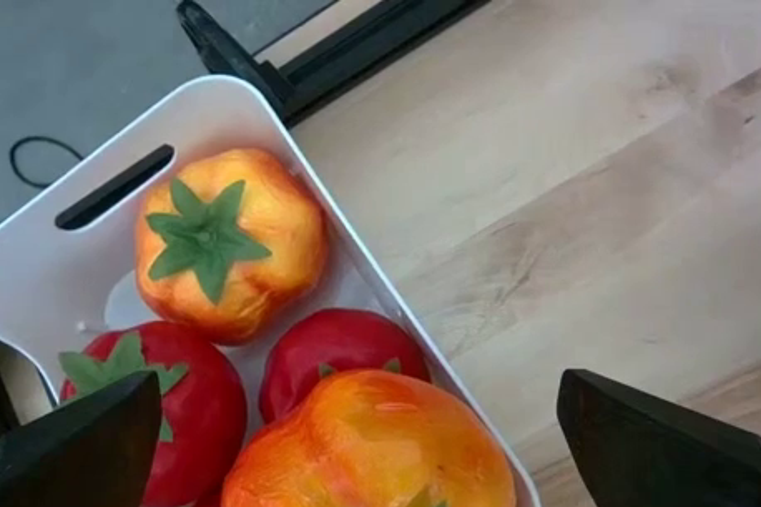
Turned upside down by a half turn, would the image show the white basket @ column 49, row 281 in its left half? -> no
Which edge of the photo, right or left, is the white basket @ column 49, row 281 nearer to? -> left
